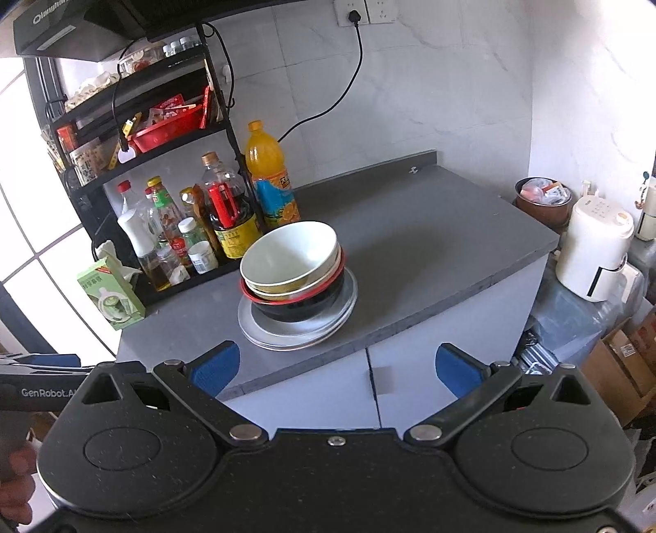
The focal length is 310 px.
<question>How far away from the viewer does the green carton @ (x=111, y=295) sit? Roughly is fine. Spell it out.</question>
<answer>fifty-three centimetres</answer>
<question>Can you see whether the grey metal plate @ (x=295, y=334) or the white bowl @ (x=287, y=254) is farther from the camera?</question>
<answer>the white bowl</answer>
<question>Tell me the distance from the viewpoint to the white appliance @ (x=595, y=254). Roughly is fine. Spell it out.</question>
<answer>sixty centimetres</answer>
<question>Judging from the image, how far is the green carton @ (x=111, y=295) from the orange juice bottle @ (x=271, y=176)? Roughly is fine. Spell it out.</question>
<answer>forty-four centimetres</answer>
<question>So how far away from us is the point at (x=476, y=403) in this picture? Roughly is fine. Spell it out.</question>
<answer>six centimetres</answer>
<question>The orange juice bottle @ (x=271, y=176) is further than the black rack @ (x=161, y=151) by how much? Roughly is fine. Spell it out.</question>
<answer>twelve centimetres</answer>
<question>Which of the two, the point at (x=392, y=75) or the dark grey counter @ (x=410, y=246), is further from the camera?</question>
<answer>the point at (x=392, y=75)</answer>
